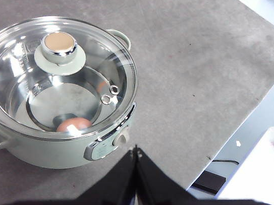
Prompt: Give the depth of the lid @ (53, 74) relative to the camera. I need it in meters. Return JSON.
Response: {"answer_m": 0.323}

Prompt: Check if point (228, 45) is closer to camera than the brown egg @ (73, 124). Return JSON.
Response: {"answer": false}

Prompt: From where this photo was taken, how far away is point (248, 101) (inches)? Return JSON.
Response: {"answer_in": 23.6}

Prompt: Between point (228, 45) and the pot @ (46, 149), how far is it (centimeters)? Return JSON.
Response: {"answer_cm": 61.3}

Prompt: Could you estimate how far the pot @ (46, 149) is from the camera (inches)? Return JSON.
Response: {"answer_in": 12.6}

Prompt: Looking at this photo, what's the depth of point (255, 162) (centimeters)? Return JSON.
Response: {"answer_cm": 49.6}

